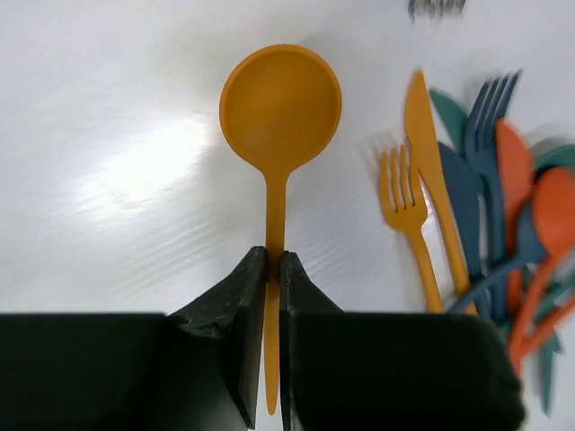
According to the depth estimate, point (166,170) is 16 centimetres from the camera.
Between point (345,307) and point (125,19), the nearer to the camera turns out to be point (125,19).
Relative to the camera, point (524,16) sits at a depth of 16 centimetres.
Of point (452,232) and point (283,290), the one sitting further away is point (452,232).
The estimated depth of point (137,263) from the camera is 18 centimetres.
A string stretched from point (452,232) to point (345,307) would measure 7 centimetres.
